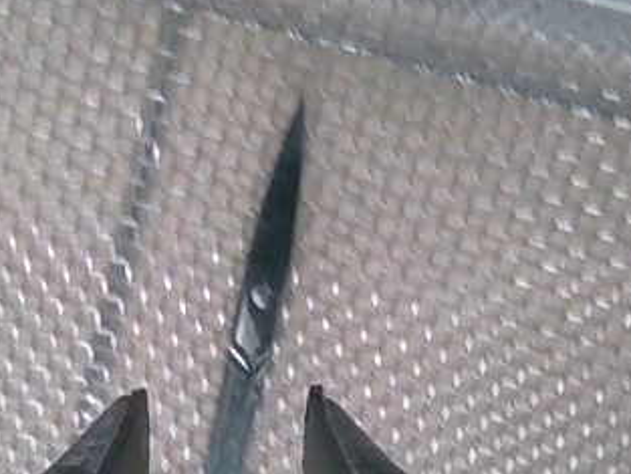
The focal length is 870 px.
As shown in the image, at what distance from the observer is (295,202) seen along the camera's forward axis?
214 millimetres

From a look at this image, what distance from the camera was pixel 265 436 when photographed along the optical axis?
224 millimetres

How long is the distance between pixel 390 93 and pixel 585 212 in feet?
0.180

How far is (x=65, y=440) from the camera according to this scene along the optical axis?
224 millimetres

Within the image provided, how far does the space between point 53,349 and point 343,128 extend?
93 millimetres

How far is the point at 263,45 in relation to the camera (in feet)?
0.679

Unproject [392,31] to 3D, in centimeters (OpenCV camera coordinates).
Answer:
(1.7, -4.7, 20.7)

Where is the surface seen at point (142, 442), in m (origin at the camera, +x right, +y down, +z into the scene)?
(-0.026, 0.031, 0.128)

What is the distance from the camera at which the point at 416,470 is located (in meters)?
0.227

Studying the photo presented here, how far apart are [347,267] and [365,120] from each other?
36mm

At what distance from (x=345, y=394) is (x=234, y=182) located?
0.061 meters

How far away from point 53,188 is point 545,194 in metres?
0.119

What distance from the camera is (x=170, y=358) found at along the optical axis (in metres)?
0.220

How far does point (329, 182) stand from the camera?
21.3cm

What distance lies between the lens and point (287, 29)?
206mm

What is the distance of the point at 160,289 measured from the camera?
0.712 ft

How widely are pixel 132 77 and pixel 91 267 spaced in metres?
0.048

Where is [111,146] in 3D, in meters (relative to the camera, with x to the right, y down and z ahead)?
(-0.050, -0.022, 0.211)
